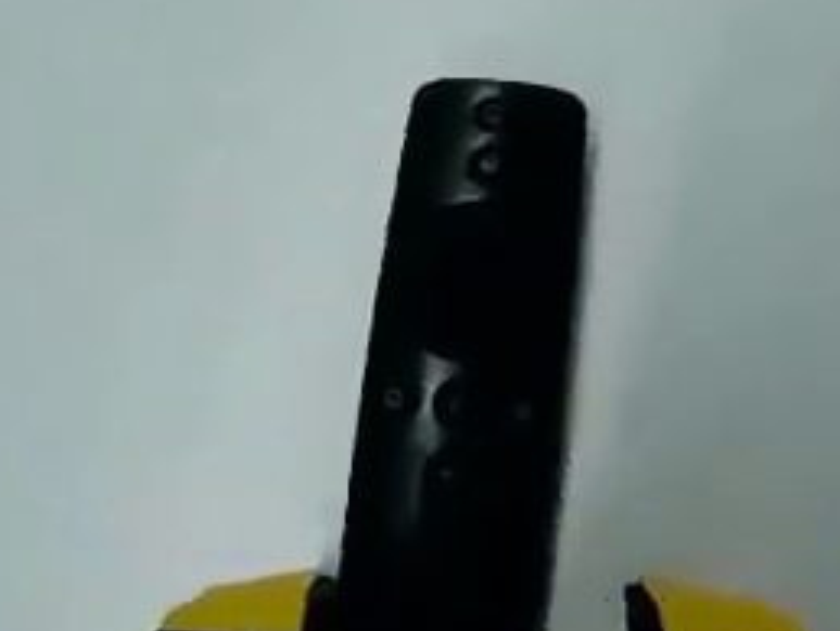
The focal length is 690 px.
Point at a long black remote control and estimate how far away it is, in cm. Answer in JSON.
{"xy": [434, 616], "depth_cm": 9.8}
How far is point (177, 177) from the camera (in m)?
0.149
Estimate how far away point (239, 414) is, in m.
0.133
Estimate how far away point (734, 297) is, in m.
0.139
